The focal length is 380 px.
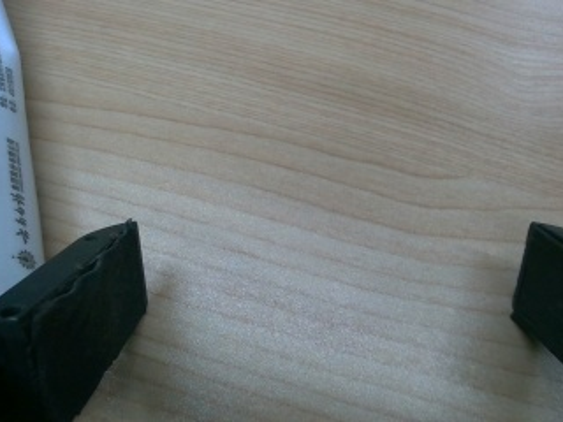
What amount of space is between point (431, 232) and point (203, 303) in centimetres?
6.9

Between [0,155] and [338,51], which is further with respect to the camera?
[338,51]

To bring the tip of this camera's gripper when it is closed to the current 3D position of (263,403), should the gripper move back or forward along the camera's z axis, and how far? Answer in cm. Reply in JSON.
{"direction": "back", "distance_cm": 1.7}

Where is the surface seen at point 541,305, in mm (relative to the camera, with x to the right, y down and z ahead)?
(54, 20, 77)

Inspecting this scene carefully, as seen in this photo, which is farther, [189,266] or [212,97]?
[212,97]

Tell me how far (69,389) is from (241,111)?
0.09 meters

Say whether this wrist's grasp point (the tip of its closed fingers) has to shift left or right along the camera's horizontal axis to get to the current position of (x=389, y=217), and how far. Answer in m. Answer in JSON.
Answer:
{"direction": "right", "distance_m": 0.020}

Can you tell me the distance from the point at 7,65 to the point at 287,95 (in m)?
0.09

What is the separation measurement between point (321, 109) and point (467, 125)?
49 mm

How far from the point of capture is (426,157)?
0.12 m

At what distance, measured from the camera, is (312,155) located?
0.12 meters

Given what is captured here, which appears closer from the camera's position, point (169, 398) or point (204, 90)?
point (169, 398)

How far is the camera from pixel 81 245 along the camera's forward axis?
0.07 meters

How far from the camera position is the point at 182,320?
0.341 ft

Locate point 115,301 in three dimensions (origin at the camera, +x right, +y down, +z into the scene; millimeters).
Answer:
(-32, 18, 75)

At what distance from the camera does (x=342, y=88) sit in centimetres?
13.1

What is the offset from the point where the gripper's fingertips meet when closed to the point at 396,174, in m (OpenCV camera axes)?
(0.024, -0.018, 0.008)

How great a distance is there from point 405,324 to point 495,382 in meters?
0.03

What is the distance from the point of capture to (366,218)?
11.4cm

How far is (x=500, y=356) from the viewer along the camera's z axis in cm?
9.7

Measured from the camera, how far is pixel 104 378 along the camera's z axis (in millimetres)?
98

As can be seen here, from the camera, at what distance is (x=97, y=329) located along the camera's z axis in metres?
0.07

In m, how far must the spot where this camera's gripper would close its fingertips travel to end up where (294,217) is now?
0.01

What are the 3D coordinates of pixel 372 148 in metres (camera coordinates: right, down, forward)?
(0.029, -0.020, 0.122)

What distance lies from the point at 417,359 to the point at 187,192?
0.08m
